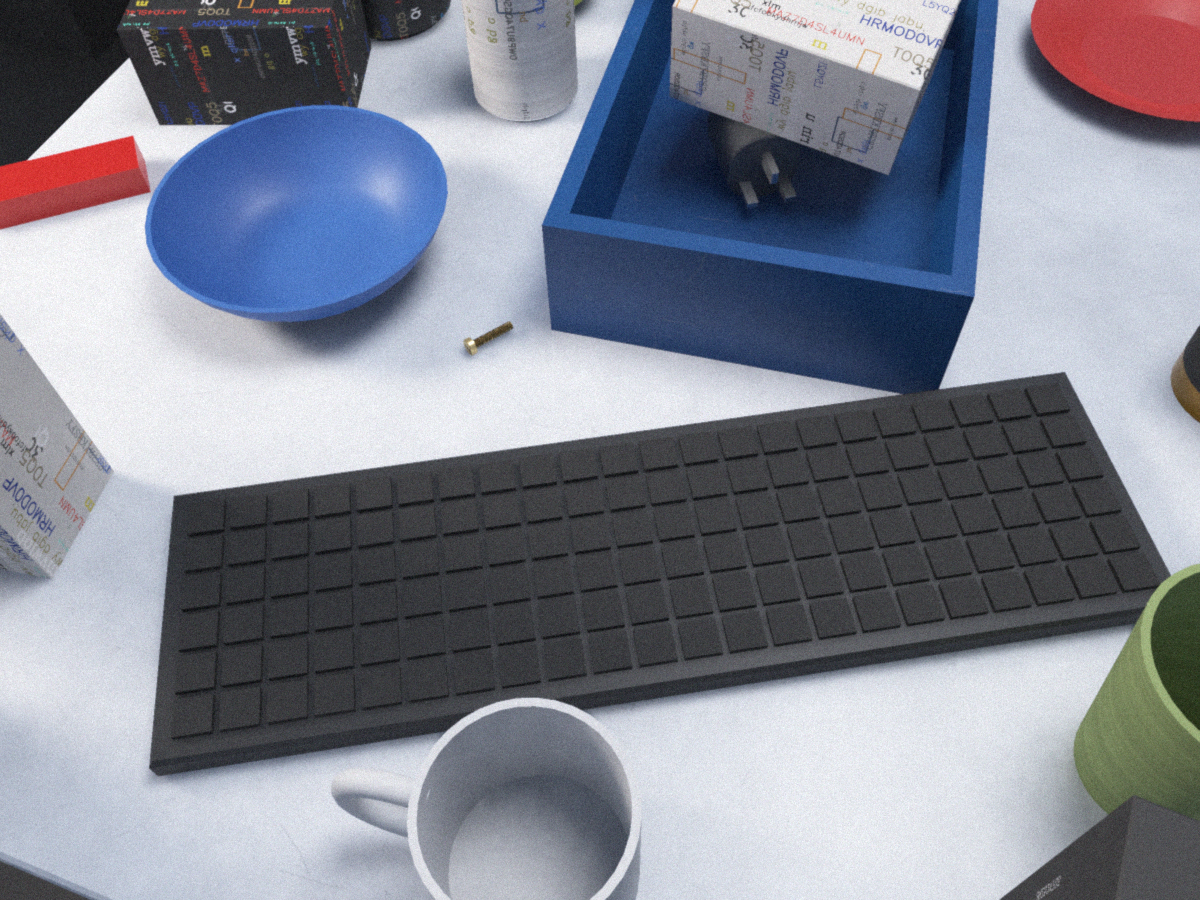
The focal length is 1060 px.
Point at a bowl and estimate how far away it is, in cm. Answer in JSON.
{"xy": [297, 212], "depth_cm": 61.4}
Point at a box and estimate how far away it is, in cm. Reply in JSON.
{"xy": [245, 56], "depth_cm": 62.5}
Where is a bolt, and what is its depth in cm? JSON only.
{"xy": [486, 338], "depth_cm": 55.3}
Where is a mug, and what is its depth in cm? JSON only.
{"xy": [513, 807], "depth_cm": 41.7}
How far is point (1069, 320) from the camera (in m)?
0.56
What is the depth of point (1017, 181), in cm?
62.1
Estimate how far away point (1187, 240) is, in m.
0.59
